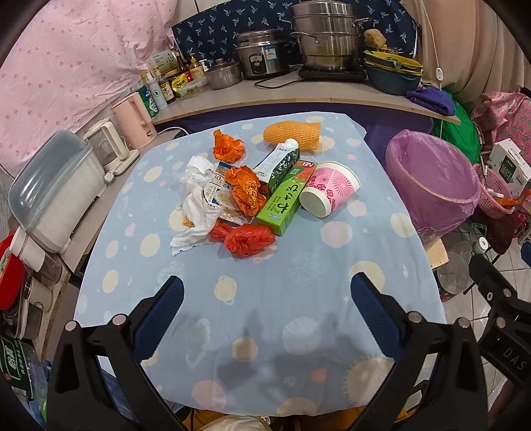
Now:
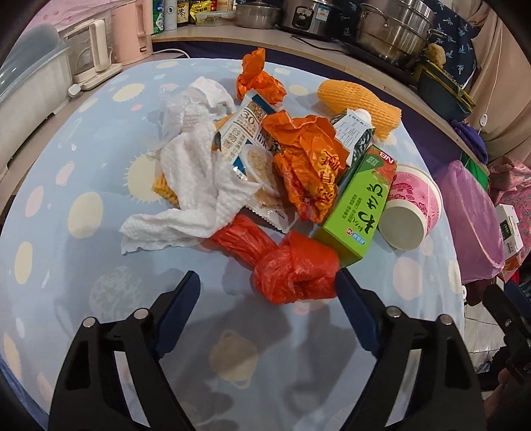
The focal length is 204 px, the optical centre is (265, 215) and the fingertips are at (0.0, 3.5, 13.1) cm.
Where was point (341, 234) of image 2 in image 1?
[266, 217]
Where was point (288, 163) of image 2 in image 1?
[235, 193]
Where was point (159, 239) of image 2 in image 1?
[189, 243]
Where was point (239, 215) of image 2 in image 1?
[221, 223]
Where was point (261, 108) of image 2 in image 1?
[224, 168]
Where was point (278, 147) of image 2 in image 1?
[232, 186]
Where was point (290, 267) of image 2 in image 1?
[235, 235]
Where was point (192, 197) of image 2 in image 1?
[199, 221]
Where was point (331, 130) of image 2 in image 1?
[249, 171]
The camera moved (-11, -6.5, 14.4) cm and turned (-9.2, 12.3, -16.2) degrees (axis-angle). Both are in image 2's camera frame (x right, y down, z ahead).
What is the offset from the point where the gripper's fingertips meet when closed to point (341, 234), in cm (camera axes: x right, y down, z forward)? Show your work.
Match in image 1: (266, 217)
Lens distortion: small
Without the rotation = (266, 217) rotated by (9.2, -12.3, 16.2) degrees = (226, 178)
Disparity in x = 226 - 341 = -115 px
Pixels from centre = 226 - 265 = -39 px
Depth = (focal length * move right - pixels from centre * move ahead) / disparity = (204 * (-11) - (-39) * 14.4) / (-115) = (-2244 - (-561.6)) / (-115) = -1682.4 / (-115) = 14.6 cm
Right of the camera ≈ 5.7 cm
Down from the camera ≈ 1.5 cm
From the fingertips = (right, down, depth) - fingertips = (5.7, 1.5, 14.6) - (0.0, 3.5, 13.1) = (5.7, -2.0, 1.5) cm
Is that point where the fingertips would close? no
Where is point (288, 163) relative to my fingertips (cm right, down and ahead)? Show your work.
Match in image 1: (235, 193)
Lens distortion: small
Without the rotation = (235, 193) rotated by (9.2, -12.3, 16.2) degrees = (200, 142)
Disparity in x = 200 - 288 = -88 px
Pixels from centre = 200 - 265 = -65 px
Depth = (focal length * move right - pixels from centre * move ahead) / disparity = (204 * (-11) - (-65) * 14.4) / (-88) = (-2244 - (-936)) / (-88) = -1308 / (-88) = 14.9 cm
Right of the camera = (x - centre x) * depth / focal length = (288 - 265) * 14.9 / 204 = 1.7 cm
Down from the camera = (y - centre y) * depth / focal length = (163 - 215) * 14.9 / 204 = -3.8 cm
From the fingertips = (right, down, depth) - fingertips = (1.7, -3.8, 14.9) - (0.0, 3.5, 13.1) = (1.7, -7.3, 1.8) cm
Is that point where the fingertips would close? no
